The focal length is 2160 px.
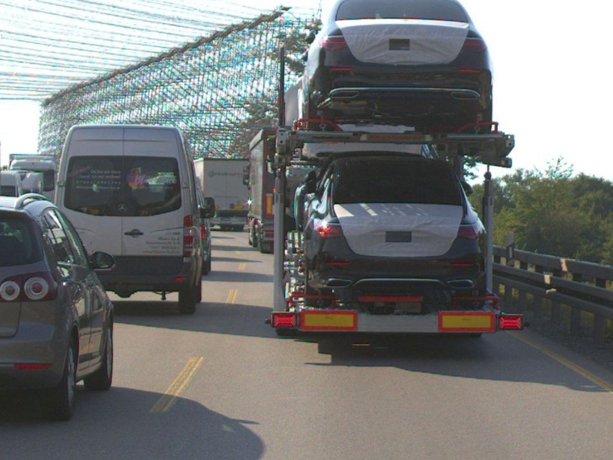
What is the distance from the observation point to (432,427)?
15.1 metres

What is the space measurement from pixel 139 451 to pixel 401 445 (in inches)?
70.2

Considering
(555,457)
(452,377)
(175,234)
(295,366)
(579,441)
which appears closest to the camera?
(555,457)

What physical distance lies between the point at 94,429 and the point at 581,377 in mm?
6110

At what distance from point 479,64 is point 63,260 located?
704 cm

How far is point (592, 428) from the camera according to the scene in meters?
15.2

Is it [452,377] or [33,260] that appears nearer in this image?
[33,260]

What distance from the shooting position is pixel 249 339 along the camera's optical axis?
24846 millimetres

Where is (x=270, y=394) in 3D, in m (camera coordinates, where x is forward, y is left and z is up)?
(17.69, 0.29, -1.33)

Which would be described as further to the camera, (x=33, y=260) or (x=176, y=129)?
(x=176, y=129)

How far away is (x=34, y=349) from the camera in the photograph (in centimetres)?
1456

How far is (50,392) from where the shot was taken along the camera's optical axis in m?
14.9

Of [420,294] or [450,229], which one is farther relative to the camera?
[420,294]

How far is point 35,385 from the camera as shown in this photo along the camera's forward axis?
14.6 meters

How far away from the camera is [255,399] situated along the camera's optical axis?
17.1m

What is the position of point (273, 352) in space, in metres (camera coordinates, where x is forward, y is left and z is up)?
(22.38, 0.34, -1.26)

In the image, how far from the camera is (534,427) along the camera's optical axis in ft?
49.6

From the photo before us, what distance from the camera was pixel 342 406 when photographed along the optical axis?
1664 cm

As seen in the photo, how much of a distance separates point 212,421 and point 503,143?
967 cm

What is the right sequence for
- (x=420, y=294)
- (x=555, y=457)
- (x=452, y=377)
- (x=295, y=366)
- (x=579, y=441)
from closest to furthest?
(x=555, y=457)
(x=579, y=441)
(x=452, y=377)
(x=295, y=366)
(x=420, y=294)

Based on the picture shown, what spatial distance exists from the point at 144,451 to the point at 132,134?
16181mm

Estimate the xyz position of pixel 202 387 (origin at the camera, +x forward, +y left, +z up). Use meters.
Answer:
(18.22, 0.87, -1.31)

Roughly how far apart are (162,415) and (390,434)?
200 cm
